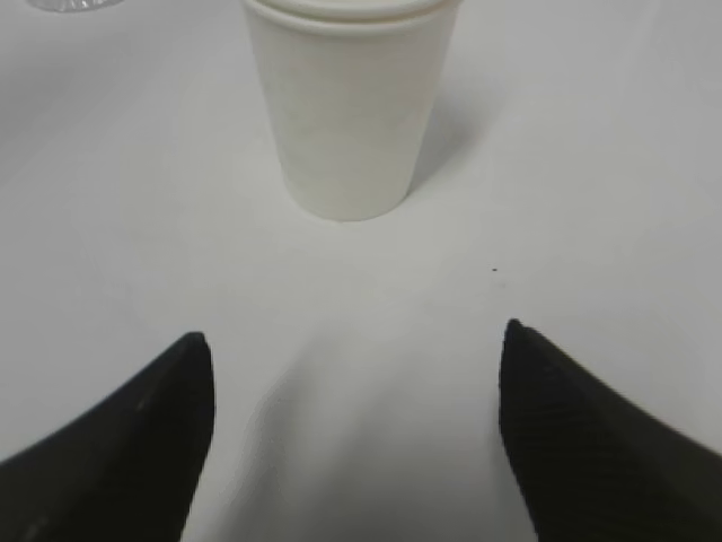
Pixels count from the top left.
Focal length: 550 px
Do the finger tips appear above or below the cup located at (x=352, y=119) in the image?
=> below
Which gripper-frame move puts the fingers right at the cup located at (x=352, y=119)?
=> 0.0 inches left, 1.6 inches up, 2.7 inches forward
